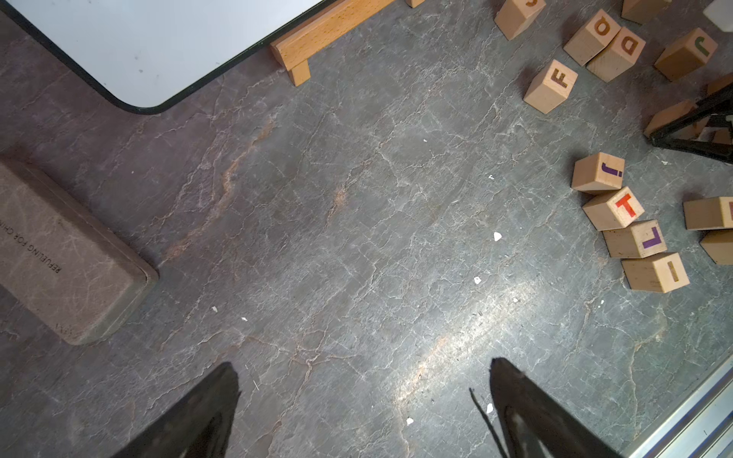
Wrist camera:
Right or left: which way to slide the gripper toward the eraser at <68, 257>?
Left, I think.

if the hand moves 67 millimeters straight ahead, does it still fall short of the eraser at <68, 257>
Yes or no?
yes

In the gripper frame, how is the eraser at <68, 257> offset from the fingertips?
It's 239 millimeters to the left, 26 millimeters down and 113 millimeters forward in the gripper's frame.

